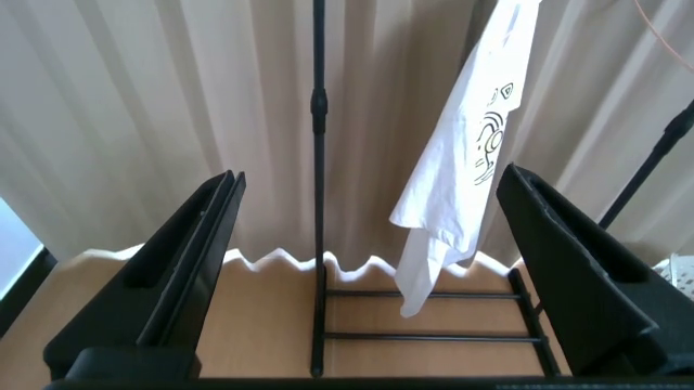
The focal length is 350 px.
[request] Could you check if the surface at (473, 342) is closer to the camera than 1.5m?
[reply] Yep
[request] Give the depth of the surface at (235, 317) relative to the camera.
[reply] 1.26m
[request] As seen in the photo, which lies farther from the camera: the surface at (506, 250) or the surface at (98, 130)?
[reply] The surface at (506, 250)
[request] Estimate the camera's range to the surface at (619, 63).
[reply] 0.82m
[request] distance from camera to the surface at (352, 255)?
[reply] 1.33m
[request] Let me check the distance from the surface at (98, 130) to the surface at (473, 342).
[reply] 1.34m
